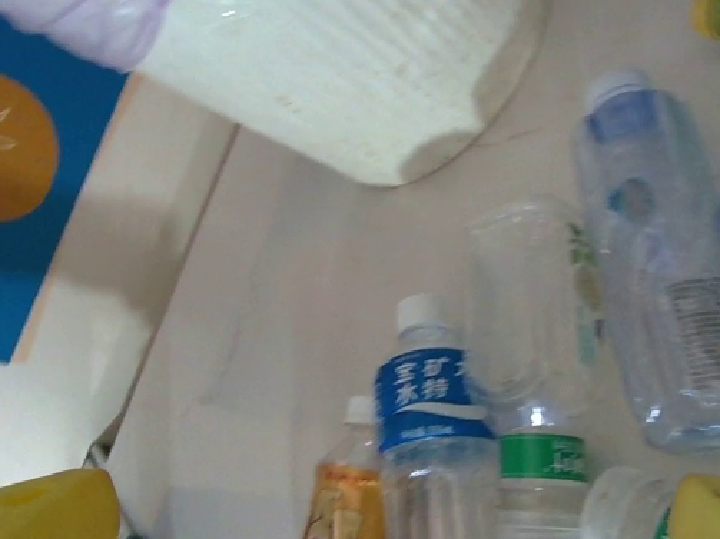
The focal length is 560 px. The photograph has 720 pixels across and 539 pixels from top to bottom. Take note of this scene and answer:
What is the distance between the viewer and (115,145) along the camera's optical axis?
70.6 cm

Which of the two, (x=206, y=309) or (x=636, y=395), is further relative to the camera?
(x=206, y=309)

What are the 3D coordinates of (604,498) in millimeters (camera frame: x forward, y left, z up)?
(206, -94, -88)

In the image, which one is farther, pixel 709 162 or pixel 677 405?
pixel 709 162

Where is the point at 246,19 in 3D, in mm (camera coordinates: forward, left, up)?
(295, 57, 128)

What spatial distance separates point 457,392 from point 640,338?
9.2 cm

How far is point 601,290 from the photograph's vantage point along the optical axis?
0.787ft

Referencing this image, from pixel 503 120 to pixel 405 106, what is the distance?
0.07 meters

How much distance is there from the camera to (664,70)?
303mm

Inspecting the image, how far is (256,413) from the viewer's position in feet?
1.58

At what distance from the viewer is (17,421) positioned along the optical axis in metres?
0.68

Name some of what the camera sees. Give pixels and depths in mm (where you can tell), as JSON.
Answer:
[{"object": "blue-labelled bottle", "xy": [425, 469], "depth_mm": 257}, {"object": "larger clear bottle", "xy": [676, 312]}, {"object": "green-labelled clear bottle", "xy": [543, 456]}]

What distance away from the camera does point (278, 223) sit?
22.51 inches

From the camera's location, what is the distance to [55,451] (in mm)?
711

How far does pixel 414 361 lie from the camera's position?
0.28 meters

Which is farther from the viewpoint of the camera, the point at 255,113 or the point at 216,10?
the point at 255,113

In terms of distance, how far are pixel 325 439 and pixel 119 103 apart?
51.5 centimetres

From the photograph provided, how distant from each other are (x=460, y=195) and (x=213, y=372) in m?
0.32
